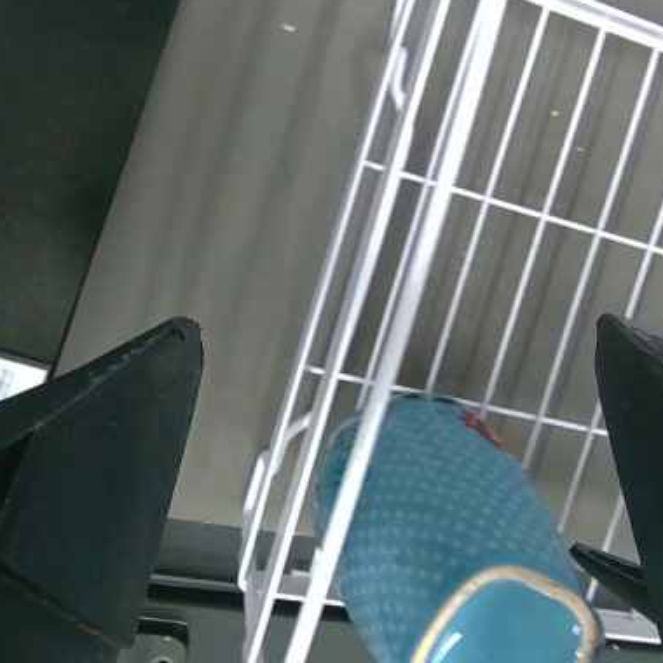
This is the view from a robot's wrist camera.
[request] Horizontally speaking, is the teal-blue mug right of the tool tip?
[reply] yes
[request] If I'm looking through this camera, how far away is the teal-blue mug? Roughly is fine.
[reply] around 19 cm
